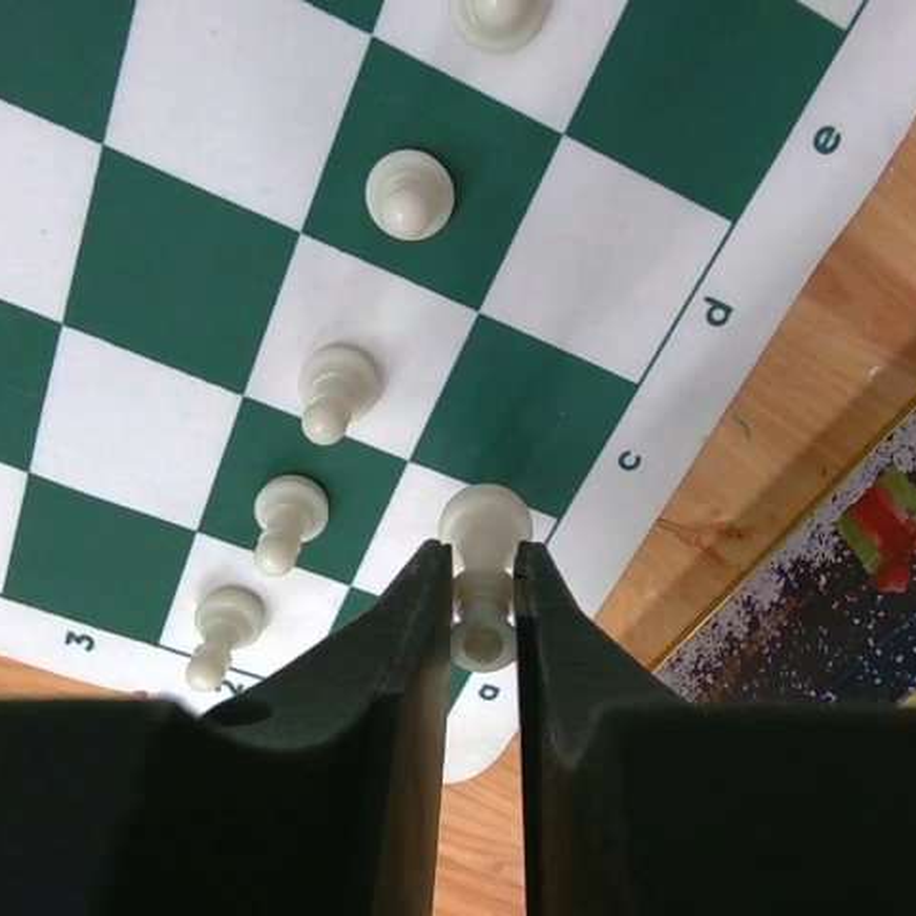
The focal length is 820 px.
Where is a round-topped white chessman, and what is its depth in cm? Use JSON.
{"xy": [411, 186], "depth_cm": 14.4}
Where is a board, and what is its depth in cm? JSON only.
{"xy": [52, 243], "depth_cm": 15.3}
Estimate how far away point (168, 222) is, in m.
0.15
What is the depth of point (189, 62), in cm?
13.9
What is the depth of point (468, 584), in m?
0.14
